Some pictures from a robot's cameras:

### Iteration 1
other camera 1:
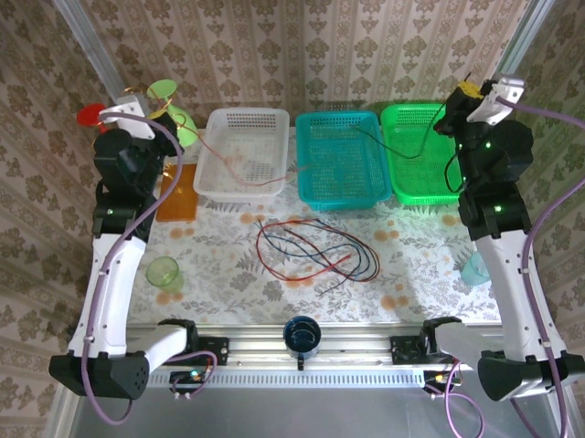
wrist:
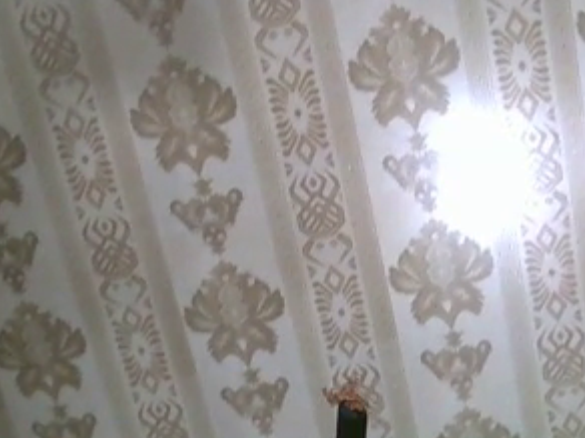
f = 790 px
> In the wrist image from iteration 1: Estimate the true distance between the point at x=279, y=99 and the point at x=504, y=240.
approximately 170 mm
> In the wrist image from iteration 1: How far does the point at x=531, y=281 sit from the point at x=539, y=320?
approximately 29 mm

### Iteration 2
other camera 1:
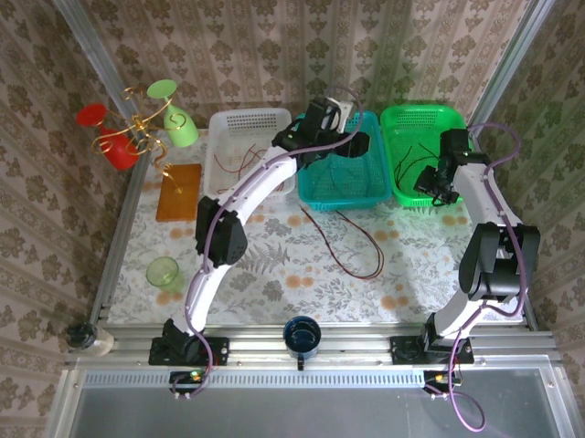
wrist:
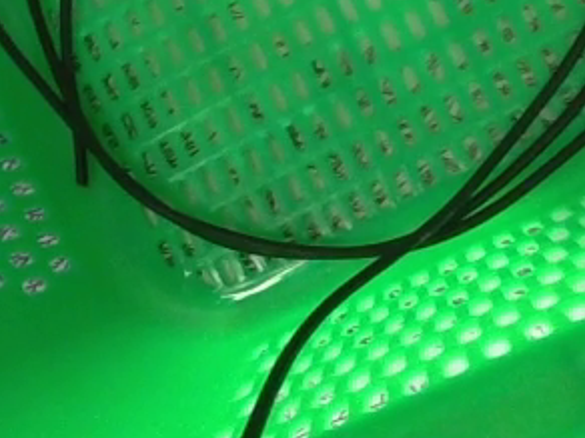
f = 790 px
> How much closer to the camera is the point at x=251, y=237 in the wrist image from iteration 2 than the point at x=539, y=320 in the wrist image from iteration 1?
302 mm
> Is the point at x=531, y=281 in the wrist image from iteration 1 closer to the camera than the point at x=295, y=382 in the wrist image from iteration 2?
no

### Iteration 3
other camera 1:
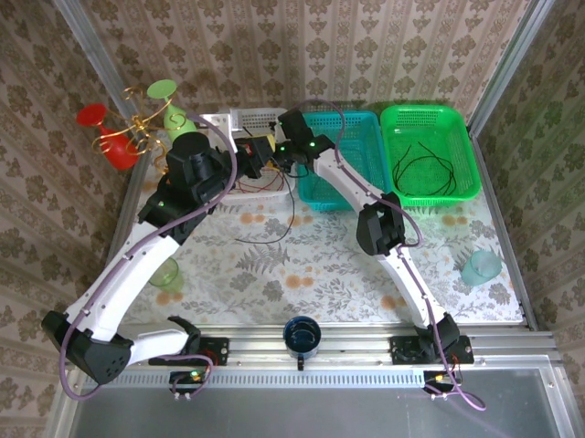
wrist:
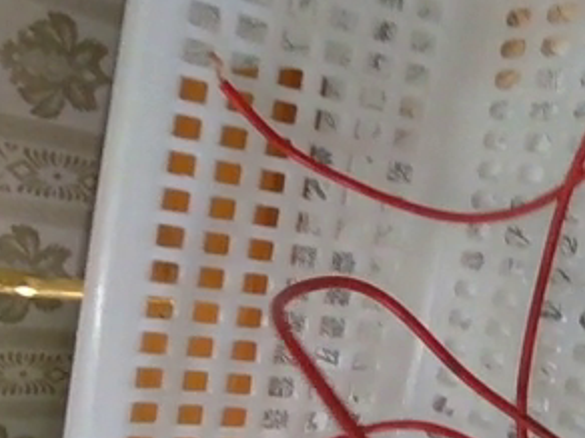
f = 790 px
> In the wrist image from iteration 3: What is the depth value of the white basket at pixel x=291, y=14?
approximately 236 mm
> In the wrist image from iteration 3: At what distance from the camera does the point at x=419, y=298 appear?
approximately 255 mm
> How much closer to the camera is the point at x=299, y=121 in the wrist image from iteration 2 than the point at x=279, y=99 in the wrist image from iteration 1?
289 mm
